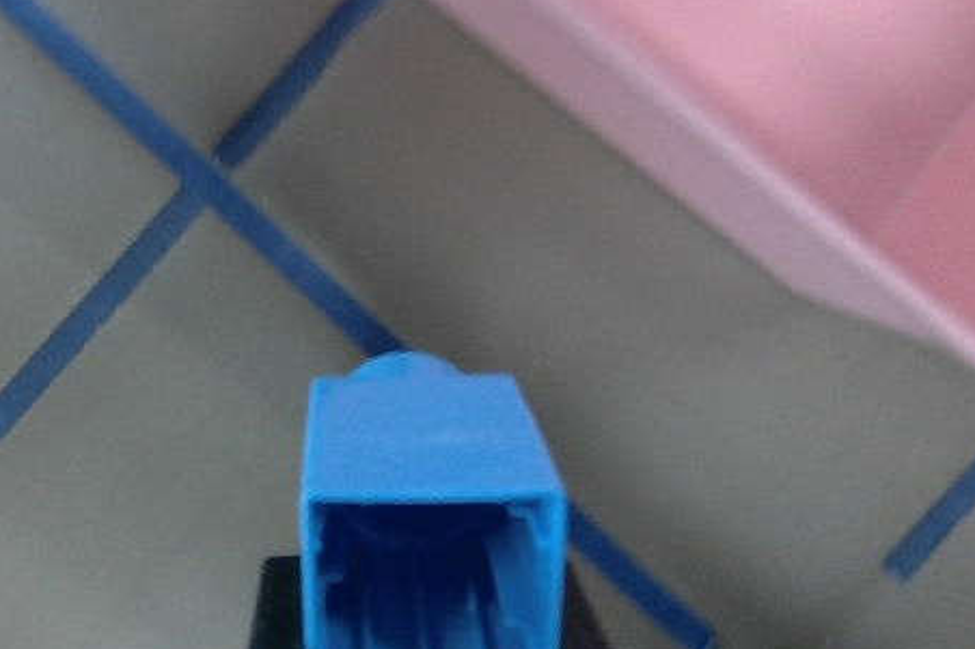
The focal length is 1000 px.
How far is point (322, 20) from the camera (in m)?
0.308
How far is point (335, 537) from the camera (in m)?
0.141
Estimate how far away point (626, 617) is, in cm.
31.4
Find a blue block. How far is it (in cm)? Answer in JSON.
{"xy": [432, 496], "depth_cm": 12.7}
